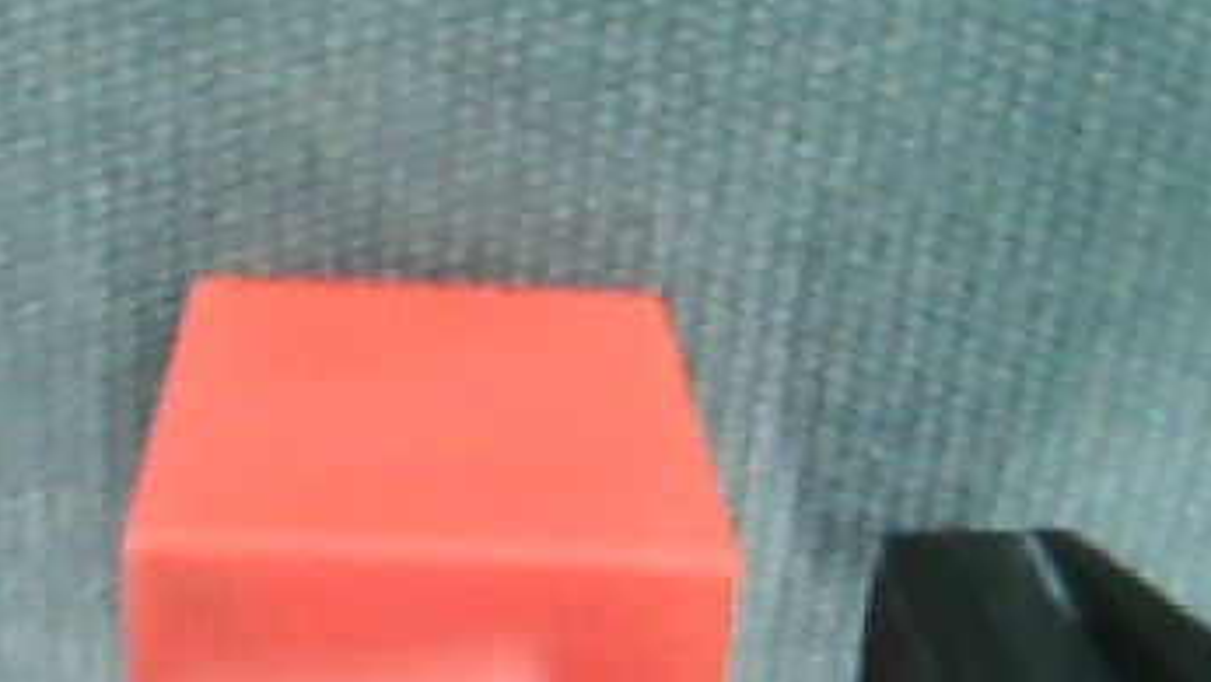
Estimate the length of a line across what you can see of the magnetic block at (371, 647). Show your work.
True span ≈ 3.2 cm
Edges: (131, 639), (726, 660)
Span in the image = sqrt((726 - 131)^2 + (660 - 639)^2) = 595 px
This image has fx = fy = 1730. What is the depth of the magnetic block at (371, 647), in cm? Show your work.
Depth = focal length * true span / span in the image = 1730 * 3.2 / 595 = 9.3 cm
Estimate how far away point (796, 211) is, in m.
0.11
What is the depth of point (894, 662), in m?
0.11
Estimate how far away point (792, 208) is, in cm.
11.4
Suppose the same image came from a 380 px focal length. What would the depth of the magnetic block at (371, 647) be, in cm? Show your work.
Depth = focal length * true span / span in the image = 380 * 3.2 / 595 = 2.0 cm
